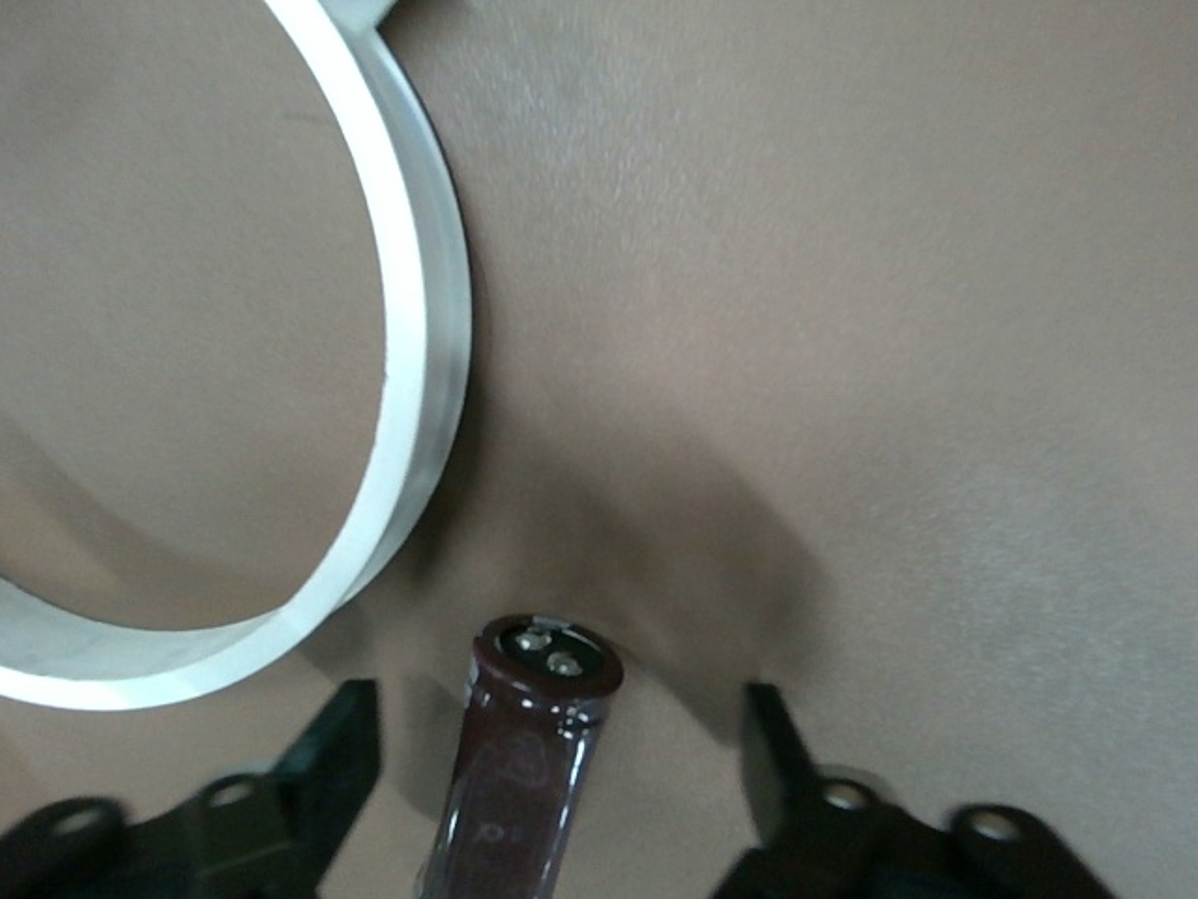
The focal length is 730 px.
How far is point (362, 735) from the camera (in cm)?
14.3
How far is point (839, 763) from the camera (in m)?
0.150
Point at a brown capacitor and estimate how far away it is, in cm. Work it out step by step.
Position in the image: (526, 751)
Opposite edges: (457, 751), (581, 780)
Span in the image = √((581 - 457)² + (780 - 751)²) = 127 px
Physical span ≈ 2.4 cm
Distance from the camera = focal length · physical span / span in the image = 730 · 2.4 / 127 = 13.8 cm
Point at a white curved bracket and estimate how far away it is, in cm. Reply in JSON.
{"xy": [386, 471], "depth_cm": 12.7}
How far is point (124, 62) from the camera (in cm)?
14.5
